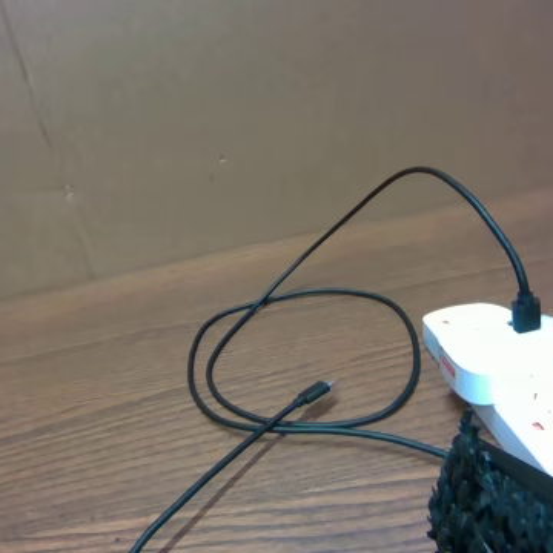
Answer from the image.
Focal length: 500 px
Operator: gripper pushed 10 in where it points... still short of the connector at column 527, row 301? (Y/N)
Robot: N
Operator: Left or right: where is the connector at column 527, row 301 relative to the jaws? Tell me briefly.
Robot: Hmm, right.
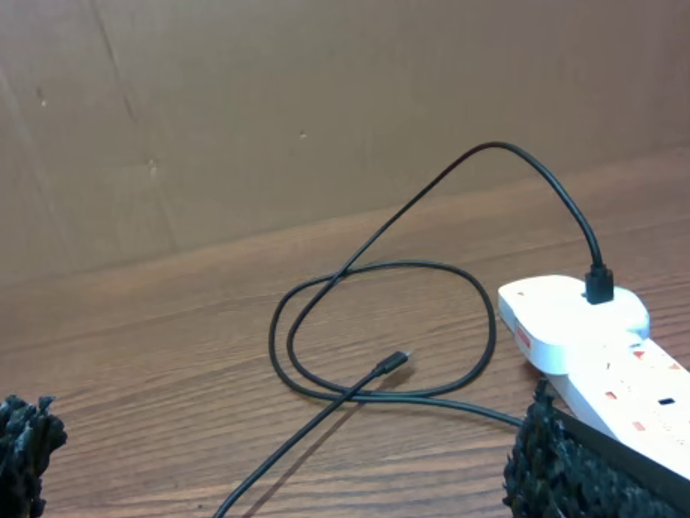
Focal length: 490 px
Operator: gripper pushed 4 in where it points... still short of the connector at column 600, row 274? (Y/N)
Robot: Y
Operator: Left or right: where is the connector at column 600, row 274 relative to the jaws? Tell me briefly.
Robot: Hmm, right.
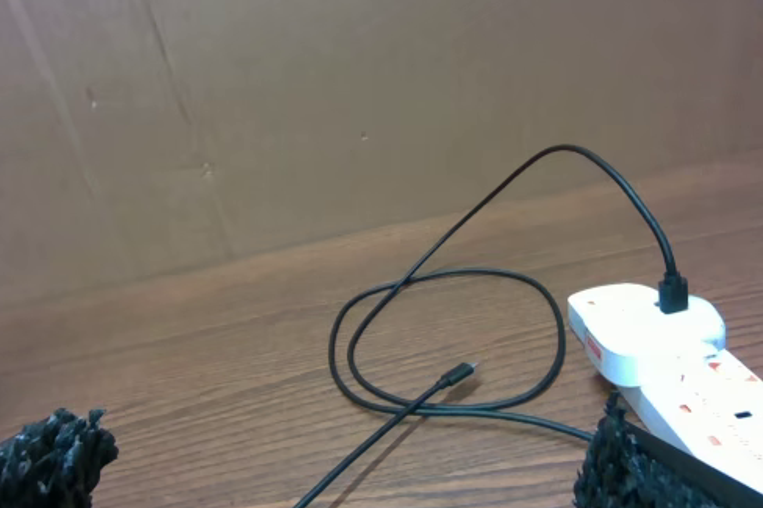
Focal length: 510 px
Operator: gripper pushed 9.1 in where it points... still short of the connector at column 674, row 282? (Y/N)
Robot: N
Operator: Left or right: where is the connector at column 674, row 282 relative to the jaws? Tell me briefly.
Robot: Hmm, right.
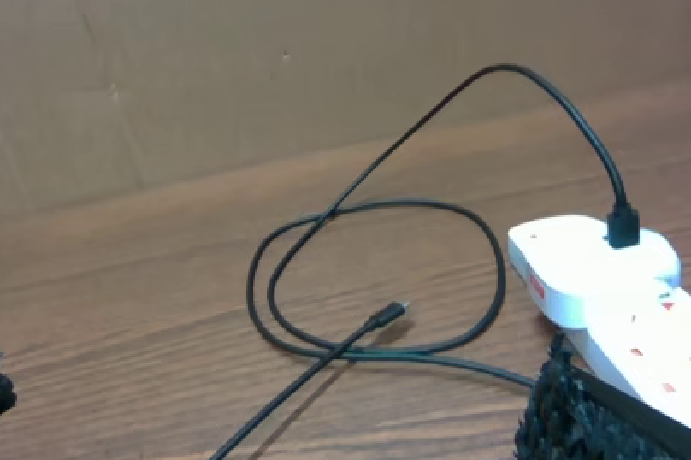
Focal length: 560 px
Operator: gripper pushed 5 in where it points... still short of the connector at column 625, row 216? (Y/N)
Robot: Y
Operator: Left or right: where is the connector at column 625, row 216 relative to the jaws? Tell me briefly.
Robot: Hmm, right.
